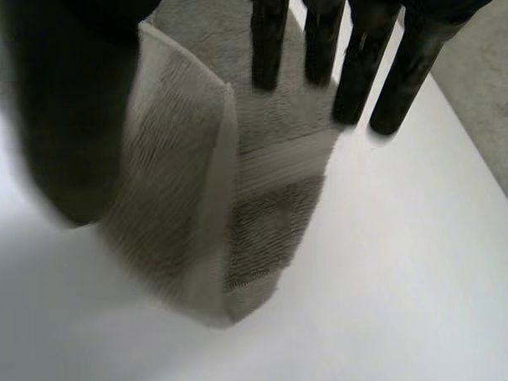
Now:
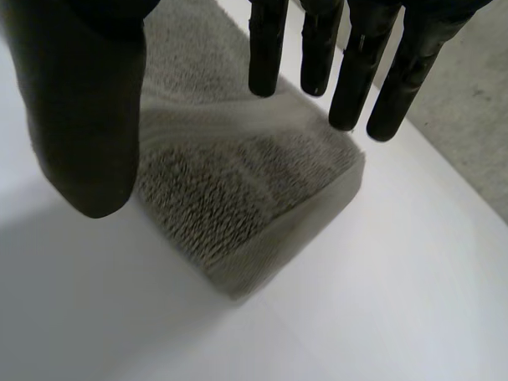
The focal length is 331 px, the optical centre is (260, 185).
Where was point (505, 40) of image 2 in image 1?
out of view
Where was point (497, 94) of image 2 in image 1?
out of view
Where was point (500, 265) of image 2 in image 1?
out of view
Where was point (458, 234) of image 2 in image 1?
out of view
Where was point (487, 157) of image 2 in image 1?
out of view
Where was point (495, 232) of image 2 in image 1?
out of view
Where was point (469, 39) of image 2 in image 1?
out of view
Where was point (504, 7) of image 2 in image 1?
out of view
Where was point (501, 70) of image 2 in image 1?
out of view
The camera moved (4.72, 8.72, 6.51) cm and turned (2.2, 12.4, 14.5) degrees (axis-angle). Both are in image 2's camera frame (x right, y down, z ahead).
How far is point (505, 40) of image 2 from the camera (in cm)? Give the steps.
Match in image 1: out of view, so can't triangulate
Depth by eye ≈ 49.3 cm
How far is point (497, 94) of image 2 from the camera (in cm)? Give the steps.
Match in image 1: out of view, so can't triangulate
Depth by eye ≈ 51.9 cm
